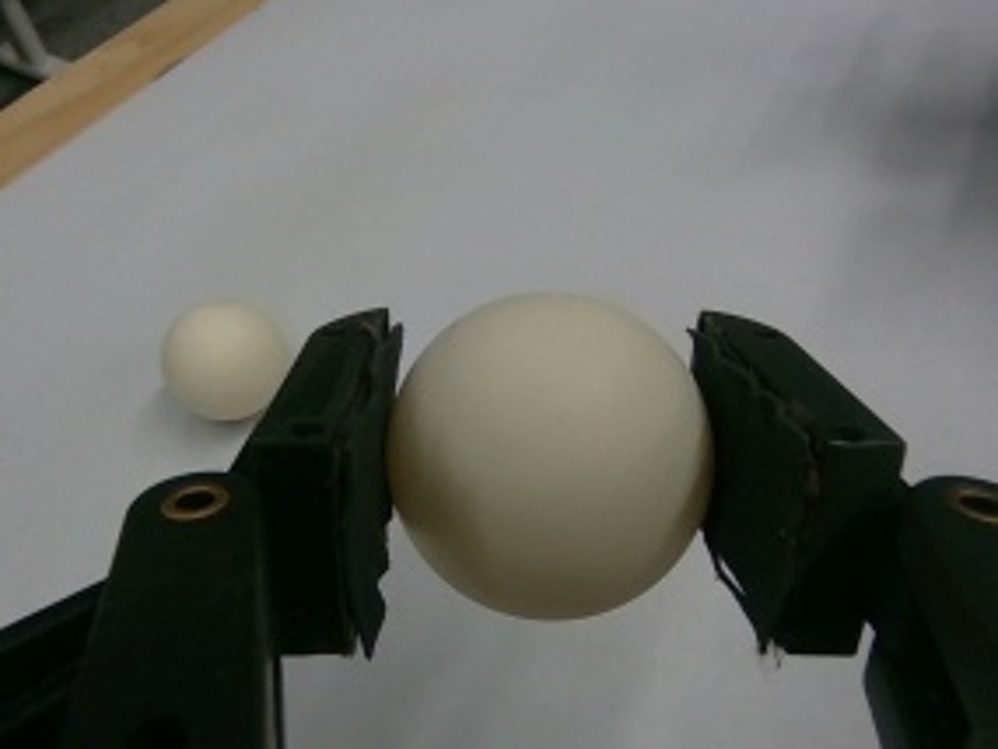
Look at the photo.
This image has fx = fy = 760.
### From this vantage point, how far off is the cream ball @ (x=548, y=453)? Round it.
Roughly 3 in from the viewpoint.

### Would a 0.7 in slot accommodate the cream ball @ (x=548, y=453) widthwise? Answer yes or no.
No

